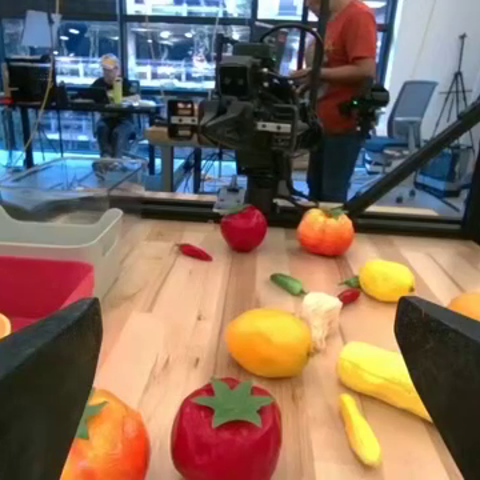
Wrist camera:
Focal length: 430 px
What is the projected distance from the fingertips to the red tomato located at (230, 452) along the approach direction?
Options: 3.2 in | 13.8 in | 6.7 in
3.2 in
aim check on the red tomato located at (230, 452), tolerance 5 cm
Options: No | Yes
No
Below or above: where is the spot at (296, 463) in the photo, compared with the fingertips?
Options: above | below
below
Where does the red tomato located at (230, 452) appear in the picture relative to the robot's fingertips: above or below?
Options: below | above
below
